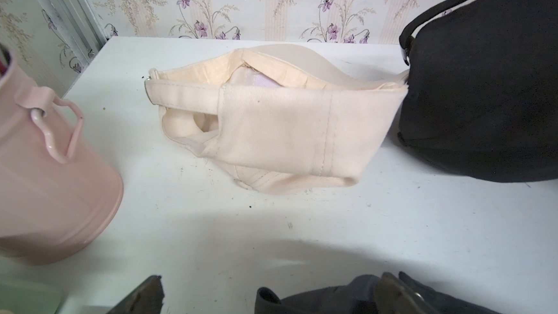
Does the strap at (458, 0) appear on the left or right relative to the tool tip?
right

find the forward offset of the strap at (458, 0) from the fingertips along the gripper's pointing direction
about 14.4 cm

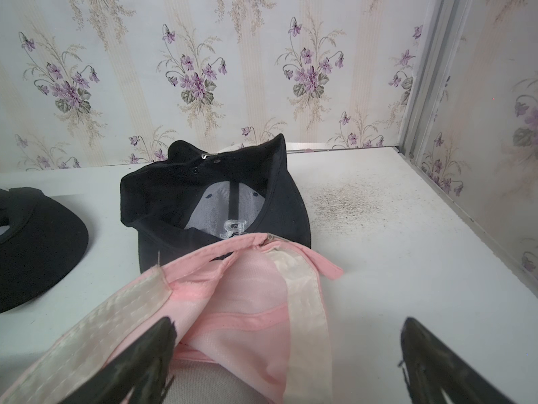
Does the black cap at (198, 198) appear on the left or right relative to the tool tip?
left

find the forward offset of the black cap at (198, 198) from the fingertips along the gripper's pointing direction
about 22.1 cm

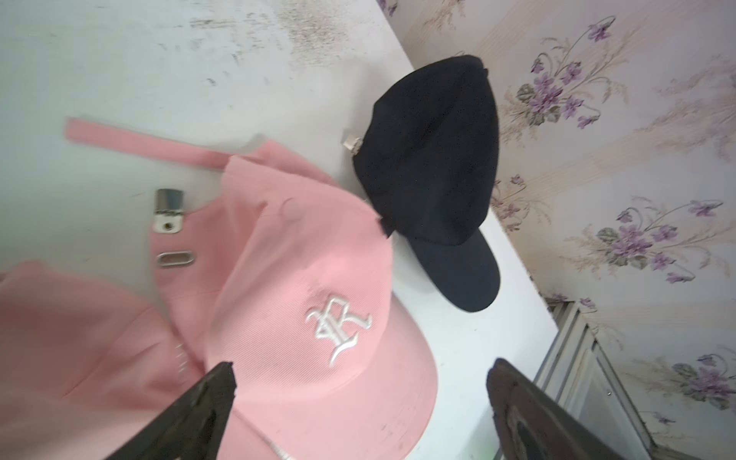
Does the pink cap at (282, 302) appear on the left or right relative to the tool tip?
left

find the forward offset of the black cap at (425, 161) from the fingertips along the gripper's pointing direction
about 19.6 cm

